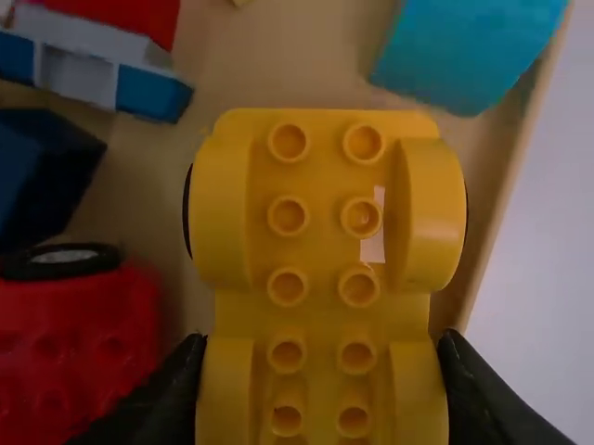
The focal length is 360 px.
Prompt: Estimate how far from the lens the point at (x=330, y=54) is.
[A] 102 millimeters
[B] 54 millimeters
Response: [A] 102 millimeters

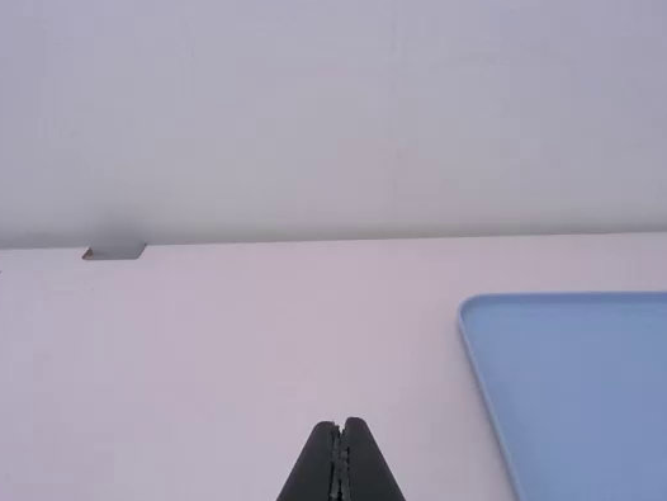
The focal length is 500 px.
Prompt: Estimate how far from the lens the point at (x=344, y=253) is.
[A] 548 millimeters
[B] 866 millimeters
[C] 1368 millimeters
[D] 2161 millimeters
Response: [A] 548 millimeters

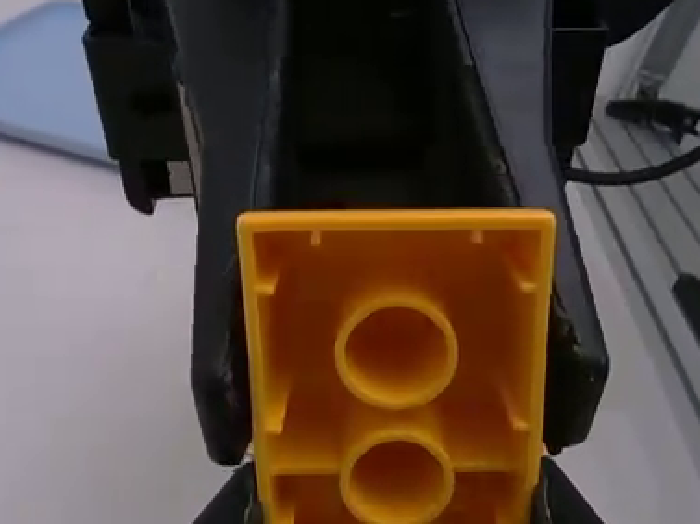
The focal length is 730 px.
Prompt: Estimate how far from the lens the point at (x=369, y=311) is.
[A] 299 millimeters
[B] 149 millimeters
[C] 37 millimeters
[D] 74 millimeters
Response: [D] 74 millimeters

